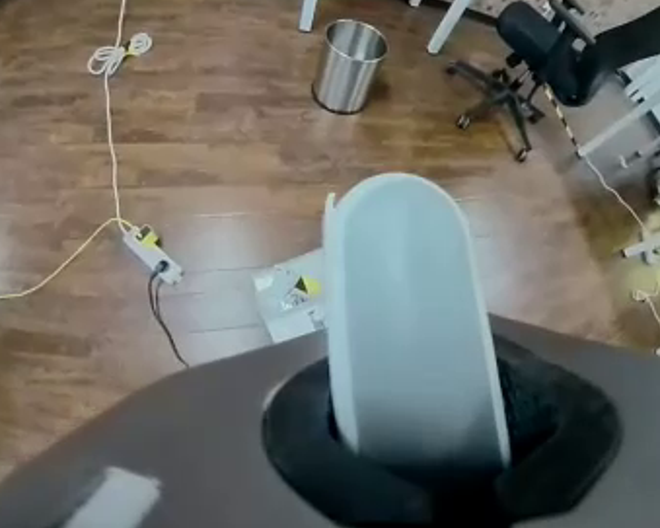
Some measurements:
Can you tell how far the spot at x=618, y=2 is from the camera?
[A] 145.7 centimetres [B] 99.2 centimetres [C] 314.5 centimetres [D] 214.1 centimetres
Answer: B
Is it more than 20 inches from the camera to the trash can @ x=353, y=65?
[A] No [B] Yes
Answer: B
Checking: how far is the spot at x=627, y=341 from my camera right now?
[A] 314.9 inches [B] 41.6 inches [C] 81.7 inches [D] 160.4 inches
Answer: B
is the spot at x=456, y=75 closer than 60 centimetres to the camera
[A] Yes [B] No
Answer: B
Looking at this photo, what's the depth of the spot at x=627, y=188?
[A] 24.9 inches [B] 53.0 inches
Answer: B
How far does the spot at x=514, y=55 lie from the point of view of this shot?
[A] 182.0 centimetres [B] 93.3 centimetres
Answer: B
